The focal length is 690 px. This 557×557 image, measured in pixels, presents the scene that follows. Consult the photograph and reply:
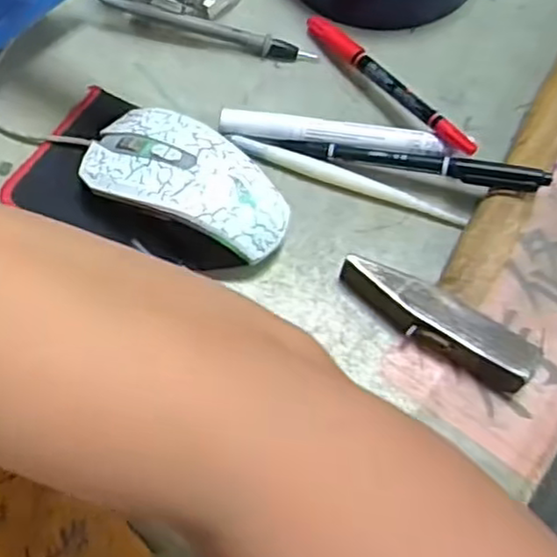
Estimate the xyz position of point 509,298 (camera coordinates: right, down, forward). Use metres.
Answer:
(0.115, 0.007, 0.376)

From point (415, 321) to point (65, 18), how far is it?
295 millimetres

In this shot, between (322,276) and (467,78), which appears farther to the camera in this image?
(467,78)

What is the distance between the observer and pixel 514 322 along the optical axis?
0.371 meters

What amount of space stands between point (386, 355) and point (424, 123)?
0.135m

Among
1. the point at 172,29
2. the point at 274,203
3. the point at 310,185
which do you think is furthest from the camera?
the point at 172,29

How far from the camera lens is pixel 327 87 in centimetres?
43.3

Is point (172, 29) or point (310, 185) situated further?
point (172, 29)

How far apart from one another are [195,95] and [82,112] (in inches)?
2.77

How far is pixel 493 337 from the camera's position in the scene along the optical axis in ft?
1.128

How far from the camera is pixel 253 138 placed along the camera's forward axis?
397 millimetres

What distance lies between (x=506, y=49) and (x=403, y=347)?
0.218 metres

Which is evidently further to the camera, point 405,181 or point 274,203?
point 405,181

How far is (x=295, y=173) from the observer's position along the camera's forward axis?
39.8 centimetres

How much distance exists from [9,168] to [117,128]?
7.1 centimetres

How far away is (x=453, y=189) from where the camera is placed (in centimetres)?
40.0

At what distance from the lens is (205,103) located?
0.413 meters

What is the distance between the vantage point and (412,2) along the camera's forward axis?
450mm

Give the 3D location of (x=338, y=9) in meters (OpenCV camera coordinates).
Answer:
(0.038, -0.181, 0.455)

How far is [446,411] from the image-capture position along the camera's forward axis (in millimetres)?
348

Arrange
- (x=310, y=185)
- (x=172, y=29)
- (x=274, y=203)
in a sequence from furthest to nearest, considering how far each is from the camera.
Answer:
(x=172, y=29), (x=310, y=185), (x=274, y=203)

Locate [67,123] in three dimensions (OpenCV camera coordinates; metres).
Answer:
(-0.128, -0.095, 0.398)

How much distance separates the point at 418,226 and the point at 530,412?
10.6 cm
